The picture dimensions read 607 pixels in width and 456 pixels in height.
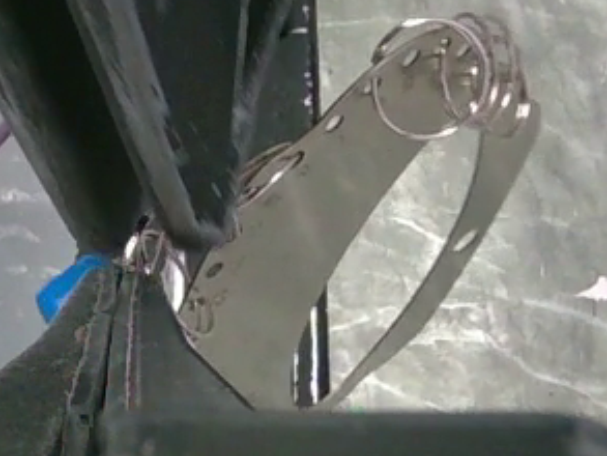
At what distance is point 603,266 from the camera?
1.278 feet

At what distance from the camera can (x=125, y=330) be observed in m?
0.110

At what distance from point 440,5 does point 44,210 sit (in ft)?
0.720

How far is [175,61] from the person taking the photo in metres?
0.131

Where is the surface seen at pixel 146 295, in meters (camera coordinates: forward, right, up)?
(0.126, -0.022, -0.009)

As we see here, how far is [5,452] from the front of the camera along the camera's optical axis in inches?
2.82

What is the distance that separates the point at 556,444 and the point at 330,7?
43.4cm

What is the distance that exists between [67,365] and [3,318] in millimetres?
355

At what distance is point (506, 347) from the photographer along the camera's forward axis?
0.386 metres

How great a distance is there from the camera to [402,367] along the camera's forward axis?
39.1 centimetres

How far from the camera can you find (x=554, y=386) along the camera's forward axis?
378 millimetres

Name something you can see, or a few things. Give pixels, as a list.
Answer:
- keyring (489, 160)

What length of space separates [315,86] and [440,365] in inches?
5.72

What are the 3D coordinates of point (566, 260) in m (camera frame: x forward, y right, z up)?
(0.393, 0.106, -0.013)

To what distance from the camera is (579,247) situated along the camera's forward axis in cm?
39.4
